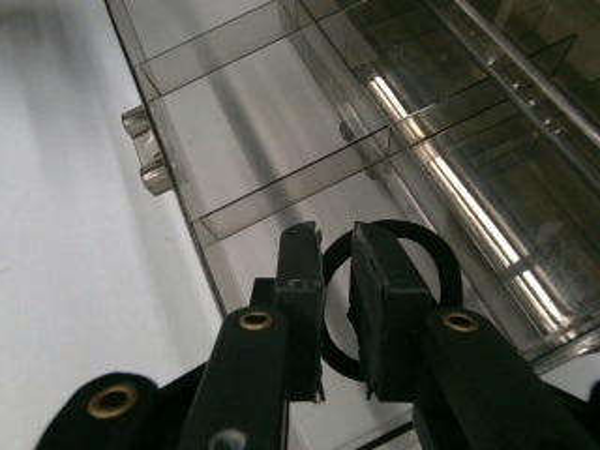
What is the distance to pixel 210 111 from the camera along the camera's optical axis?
0.811 ft

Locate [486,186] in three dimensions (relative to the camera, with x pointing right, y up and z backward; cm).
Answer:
(9.4, 1.9, -20.6)

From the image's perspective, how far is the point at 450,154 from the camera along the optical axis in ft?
0.705

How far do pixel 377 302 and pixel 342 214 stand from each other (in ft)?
0.452

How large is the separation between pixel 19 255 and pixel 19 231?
15 mm

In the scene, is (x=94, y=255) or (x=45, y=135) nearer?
(x=94, y=255)

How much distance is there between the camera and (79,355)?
0.190 meters

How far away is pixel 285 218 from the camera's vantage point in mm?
213

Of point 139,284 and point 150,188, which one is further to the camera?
point 139,284

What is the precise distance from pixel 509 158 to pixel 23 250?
26.2 centimetres

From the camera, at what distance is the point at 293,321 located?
72mm

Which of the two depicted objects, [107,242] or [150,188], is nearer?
[150,188]

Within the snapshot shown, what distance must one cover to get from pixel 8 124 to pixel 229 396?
284 millimetres

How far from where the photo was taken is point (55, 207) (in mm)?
227

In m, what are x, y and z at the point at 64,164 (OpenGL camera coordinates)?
(-0.140, 0.036, -0.239)

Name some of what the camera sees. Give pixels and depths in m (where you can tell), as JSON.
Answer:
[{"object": "black ring", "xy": [449, 270]}, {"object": "drawer", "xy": [289, 160], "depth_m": 0.228}]

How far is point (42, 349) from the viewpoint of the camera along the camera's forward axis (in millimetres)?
193

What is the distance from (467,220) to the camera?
20.0 centimetres
